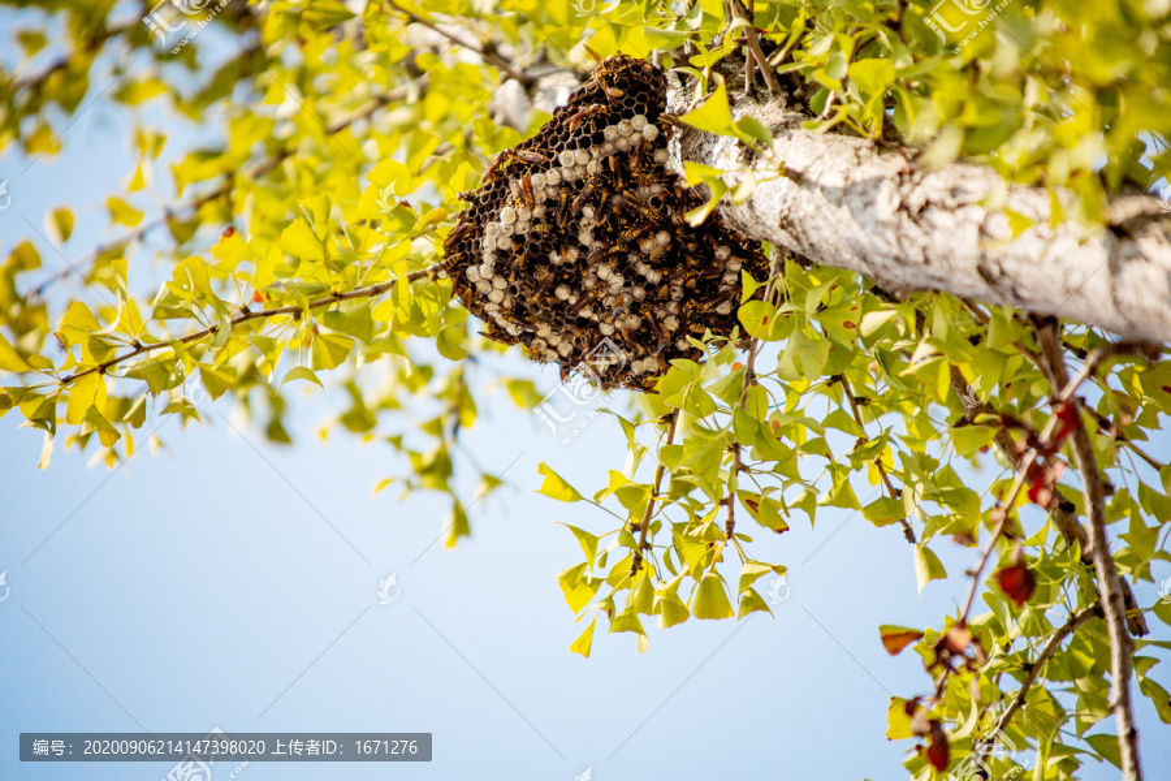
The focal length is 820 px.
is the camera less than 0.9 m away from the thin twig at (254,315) Yes
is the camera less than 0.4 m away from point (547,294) No
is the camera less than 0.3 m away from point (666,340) No
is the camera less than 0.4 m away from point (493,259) No
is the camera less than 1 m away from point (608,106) Yes
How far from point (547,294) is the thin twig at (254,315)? Around 17.8 cm
